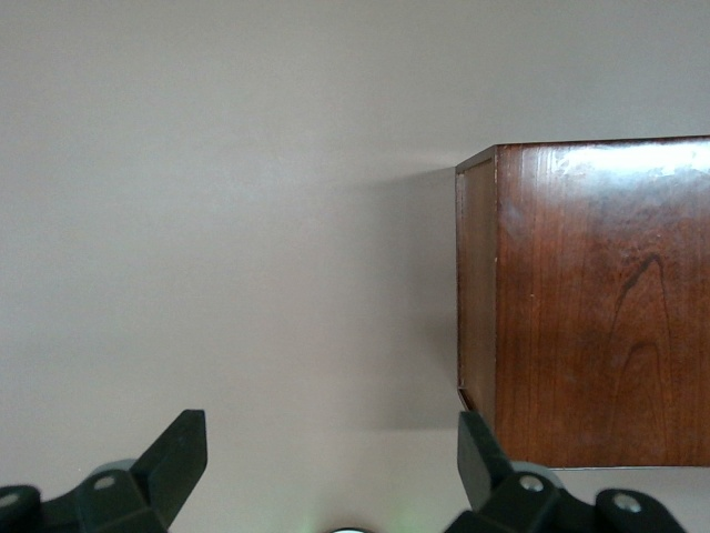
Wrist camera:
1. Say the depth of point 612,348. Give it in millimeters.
Somewhere near 441 mm.
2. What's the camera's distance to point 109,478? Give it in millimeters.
It's about 106 mm away.
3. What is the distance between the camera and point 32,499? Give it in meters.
0.097 m from the camera.
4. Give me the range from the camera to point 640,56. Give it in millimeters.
It's roughly 599 mm from the lens.
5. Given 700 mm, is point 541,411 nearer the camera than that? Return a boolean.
True
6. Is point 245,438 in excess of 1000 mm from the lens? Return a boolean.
False
